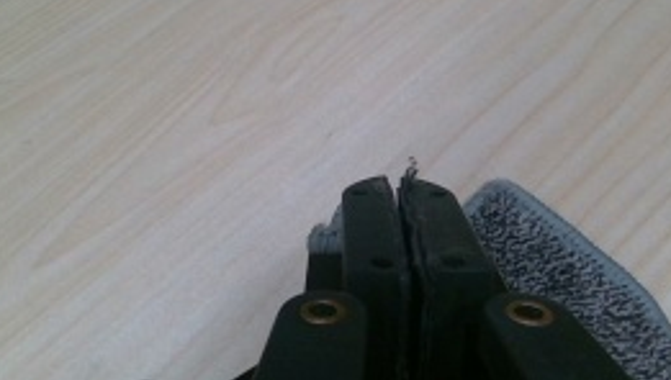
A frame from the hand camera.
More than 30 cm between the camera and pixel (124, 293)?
no

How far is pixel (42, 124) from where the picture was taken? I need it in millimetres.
204

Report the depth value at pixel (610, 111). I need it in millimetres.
185

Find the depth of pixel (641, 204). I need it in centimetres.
17

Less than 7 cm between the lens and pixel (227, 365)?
no

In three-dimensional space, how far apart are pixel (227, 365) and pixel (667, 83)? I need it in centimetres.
17

